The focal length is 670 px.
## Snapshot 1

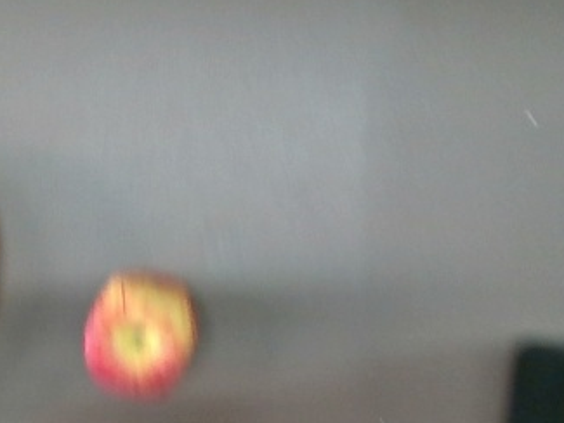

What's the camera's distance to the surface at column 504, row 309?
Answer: 18.1 in
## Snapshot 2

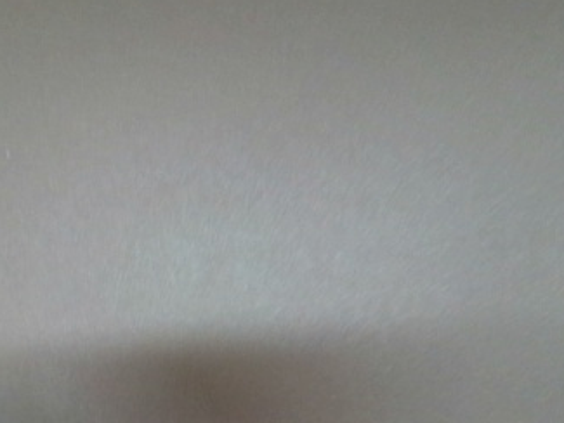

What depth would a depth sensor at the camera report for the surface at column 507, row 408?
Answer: 7.7 in
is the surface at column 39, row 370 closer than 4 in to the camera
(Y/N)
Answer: N
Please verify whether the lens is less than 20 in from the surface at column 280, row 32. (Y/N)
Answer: Y
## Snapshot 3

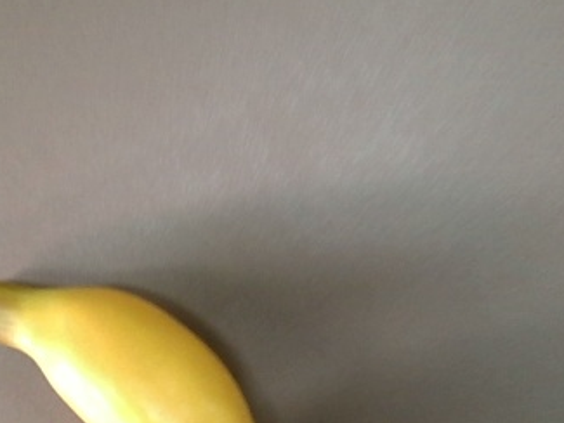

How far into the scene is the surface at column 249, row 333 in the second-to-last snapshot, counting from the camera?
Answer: 7.6 in
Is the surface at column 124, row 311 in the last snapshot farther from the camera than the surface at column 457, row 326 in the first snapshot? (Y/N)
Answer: N
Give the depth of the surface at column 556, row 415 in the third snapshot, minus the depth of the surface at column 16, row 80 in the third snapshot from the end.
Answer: -9.0 in
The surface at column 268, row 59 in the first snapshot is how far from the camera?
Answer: 17.3 in
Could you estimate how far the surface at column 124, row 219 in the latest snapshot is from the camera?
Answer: 7.7 in
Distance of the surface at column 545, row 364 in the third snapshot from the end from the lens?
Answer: 16.5 in
